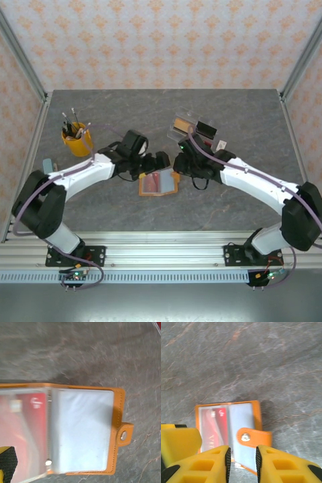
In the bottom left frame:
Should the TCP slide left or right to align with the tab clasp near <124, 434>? right
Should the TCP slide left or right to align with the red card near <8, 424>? left
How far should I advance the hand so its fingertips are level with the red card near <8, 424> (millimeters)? 41 millimeters
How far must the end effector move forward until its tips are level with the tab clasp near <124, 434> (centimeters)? 5.9 centimeters
